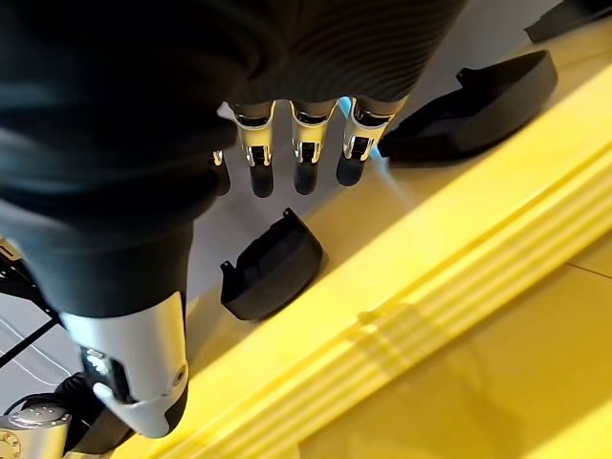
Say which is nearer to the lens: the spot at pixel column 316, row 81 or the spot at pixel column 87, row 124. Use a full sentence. Between the spot at pixel column 316, row 81 and the spot at pixel column 87, row 124, the one closer to the camera is the spot at pixel column 87, row 124.
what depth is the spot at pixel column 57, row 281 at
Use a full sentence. The camera is separated from the spot at pixel column 57, row 281 by 2.4 in.
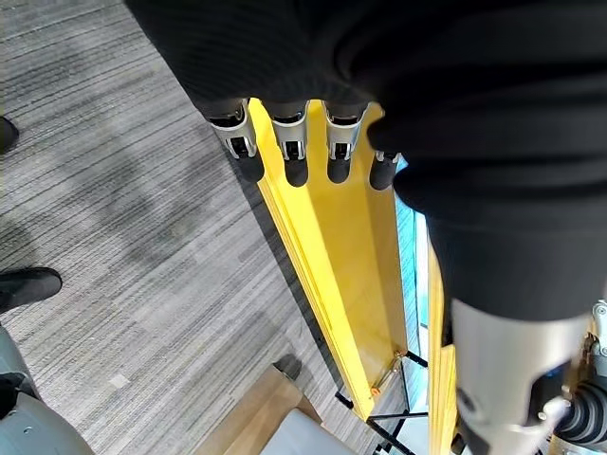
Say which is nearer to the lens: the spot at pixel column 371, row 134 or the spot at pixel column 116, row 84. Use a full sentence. Between the spot at pixel column 371, row 134 and the spot at pixel column 116, row 84, the one closer to the camera is the spot at pixel column 371, row 134.
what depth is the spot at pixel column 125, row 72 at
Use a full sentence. The camera is separated from the spot at pixel column 125, row 72 by 22.4 in.
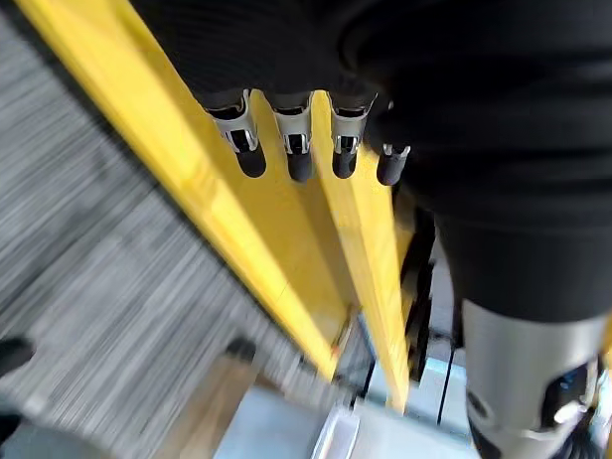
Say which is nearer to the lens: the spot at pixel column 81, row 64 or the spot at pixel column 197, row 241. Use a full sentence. Between the spot at pixel column 81, row 64 and the spot at pixel column 197, row 241, the one closer to the camera is the spot at pixel column 81, row 64.
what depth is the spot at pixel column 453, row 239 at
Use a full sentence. The camera is separated from the spot at pixel column 453, row 239 by 2.7 in.
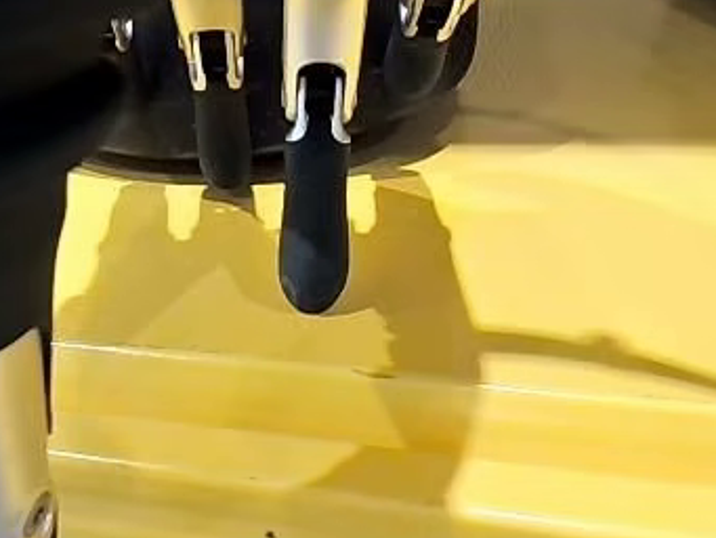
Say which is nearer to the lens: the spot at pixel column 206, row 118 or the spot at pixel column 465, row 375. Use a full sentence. Between the spot at pixel column 206, row 118 and the spot at pixel column 465, row 375, the one closer to the camera is the spot at pixel column 465, row 375.
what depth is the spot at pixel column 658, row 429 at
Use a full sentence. The camera is separated from the spot at pixel column 658, row 429 by 4.3 in.
